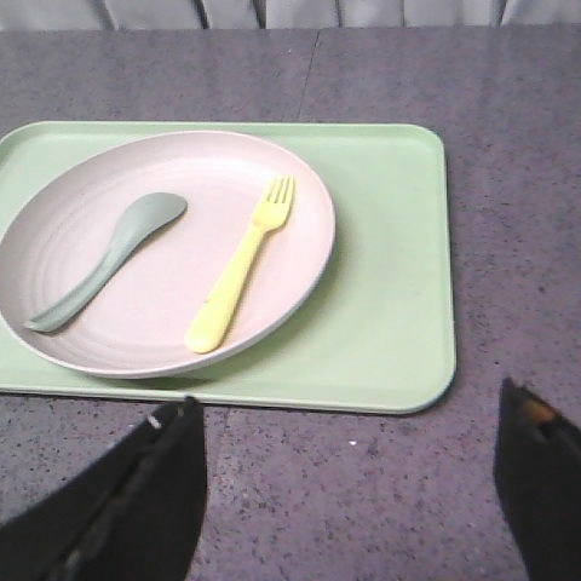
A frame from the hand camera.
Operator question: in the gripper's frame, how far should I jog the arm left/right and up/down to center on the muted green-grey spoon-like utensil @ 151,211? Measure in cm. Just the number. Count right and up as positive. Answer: -13.8, -3.6
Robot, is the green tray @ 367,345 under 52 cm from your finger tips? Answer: Yes
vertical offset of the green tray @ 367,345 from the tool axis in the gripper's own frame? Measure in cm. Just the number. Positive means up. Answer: -9.6
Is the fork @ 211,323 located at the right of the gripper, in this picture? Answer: No
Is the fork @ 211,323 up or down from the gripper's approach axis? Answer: down
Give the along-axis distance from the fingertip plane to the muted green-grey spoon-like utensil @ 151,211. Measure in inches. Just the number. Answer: 12.7
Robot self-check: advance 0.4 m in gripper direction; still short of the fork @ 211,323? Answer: No
